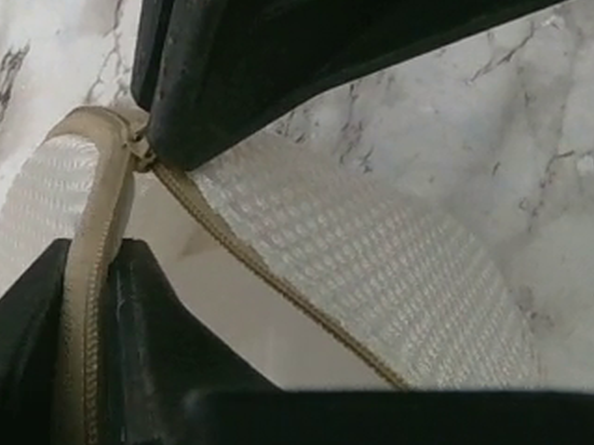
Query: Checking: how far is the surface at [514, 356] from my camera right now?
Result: Approximately 25.3 cm.
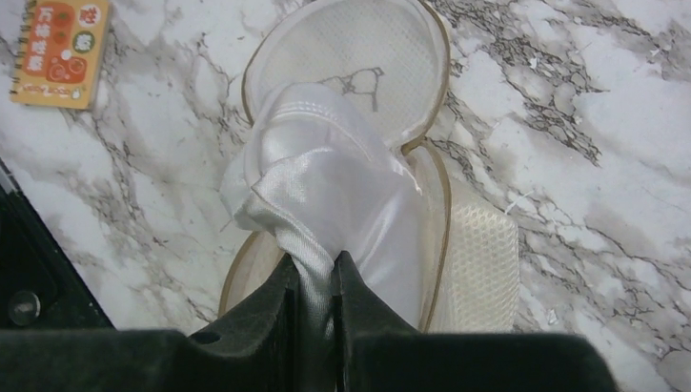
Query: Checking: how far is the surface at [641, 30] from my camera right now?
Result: Approximately 31.6 cm.
